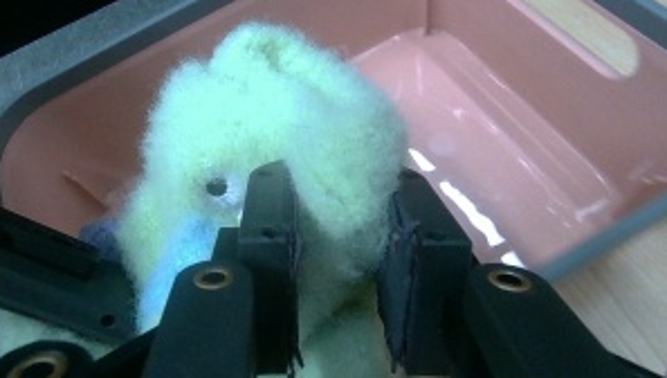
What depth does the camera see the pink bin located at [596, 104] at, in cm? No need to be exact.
about 23 centimeters
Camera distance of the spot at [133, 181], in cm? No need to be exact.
about 29 centimeters
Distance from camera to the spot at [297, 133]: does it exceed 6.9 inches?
no
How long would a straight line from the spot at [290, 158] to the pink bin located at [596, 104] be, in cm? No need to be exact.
about 20 centimeters
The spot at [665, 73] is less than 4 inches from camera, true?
no
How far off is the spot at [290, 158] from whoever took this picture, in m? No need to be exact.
about 0.09 meters
